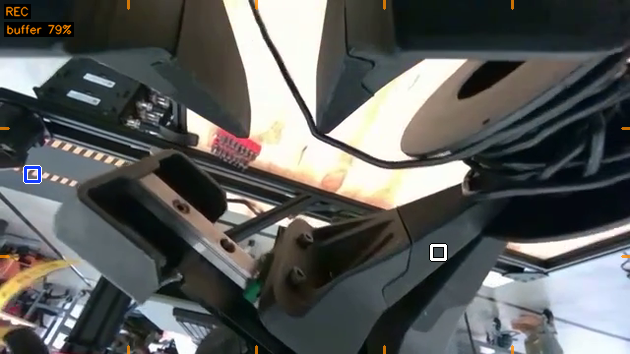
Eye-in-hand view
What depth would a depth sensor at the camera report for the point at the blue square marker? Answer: 2.269 meters.
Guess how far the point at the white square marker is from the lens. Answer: 0.095 meters.
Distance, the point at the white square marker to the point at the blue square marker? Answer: 2.988 meters.
